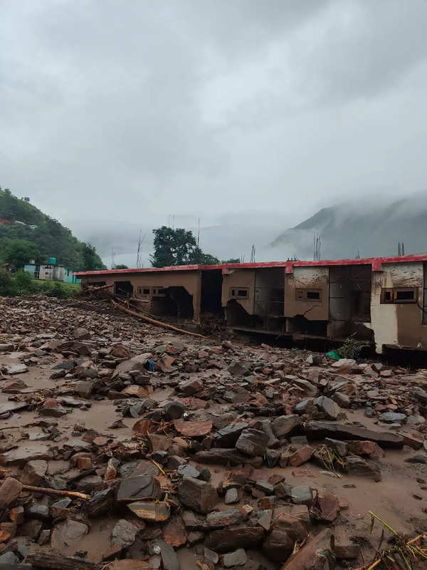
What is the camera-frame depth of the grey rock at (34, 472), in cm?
252.1
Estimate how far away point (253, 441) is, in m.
3.113
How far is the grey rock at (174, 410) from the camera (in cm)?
398.8
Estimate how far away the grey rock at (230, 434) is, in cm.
325.0
